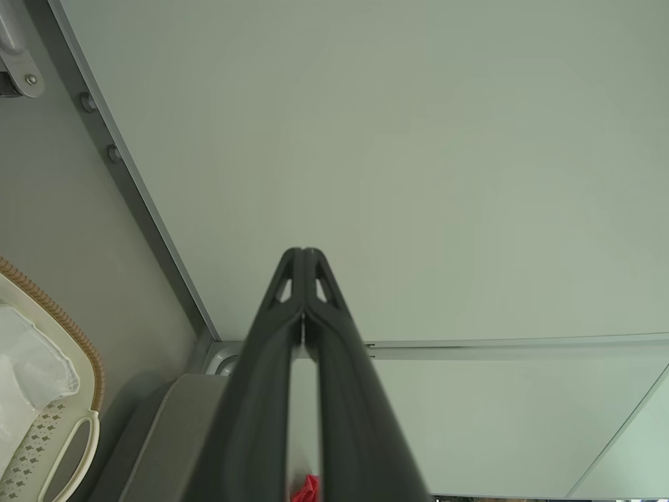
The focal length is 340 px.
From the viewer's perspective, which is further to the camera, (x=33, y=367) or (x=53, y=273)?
(x=53, y=273)

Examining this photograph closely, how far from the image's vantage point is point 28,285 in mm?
318

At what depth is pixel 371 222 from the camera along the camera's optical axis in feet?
2.16

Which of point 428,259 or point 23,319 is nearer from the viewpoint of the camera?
point 23,319

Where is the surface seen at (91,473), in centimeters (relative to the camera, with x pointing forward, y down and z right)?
(53.6, 39.0, -41.8)

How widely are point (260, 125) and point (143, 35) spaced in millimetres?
221

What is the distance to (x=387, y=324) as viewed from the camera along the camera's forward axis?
82.7cm

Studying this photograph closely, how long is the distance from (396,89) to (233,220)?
1.245ft

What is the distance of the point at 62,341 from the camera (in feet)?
1.23

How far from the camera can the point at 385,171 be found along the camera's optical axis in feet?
1.94

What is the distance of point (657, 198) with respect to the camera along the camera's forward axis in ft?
1.94

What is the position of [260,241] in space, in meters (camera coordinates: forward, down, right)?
(0.696, -0.020, -0.152)

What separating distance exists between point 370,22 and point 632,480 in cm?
150.9

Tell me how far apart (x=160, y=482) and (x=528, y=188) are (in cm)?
76.5

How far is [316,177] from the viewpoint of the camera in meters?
0.60

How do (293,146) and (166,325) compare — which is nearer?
(293,146)

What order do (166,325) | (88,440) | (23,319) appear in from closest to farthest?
1. (23,319)
2. (88,440)
3. (166,325)

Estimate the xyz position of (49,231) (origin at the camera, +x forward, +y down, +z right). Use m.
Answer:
(0.491, -0.032, -0.461)

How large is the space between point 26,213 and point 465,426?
3.929 feet

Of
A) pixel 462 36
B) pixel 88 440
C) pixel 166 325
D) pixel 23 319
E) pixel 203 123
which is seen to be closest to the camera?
pixel 23 319

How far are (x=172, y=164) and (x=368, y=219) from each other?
0.38m

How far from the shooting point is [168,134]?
1.846ft

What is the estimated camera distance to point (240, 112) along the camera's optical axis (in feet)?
1.76
